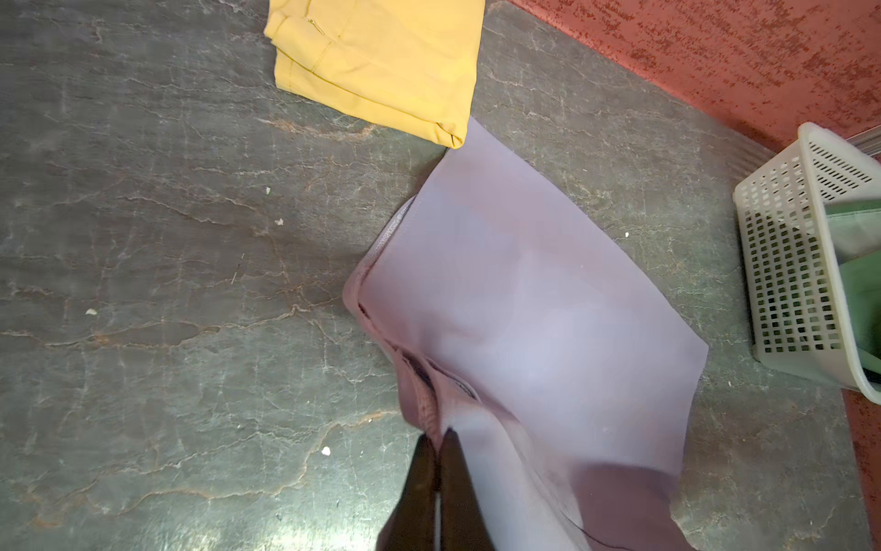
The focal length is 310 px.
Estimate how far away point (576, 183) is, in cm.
40.5
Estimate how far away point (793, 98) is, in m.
0.532
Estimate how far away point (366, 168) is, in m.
0.312
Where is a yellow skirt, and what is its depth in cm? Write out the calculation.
Position in the image: (377, 58)
Edges: (277, 51), (475, 74)
Span in the image = √((475 − 277)² + (74 − 51)²) = 199 px
True span ≈ 20.5 cm
Depth = focal length × true span / span in the image = 310 × 20.5 / 199 = 31.9 cm
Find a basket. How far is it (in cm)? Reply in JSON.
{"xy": [790, 259], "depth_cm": 41.5}
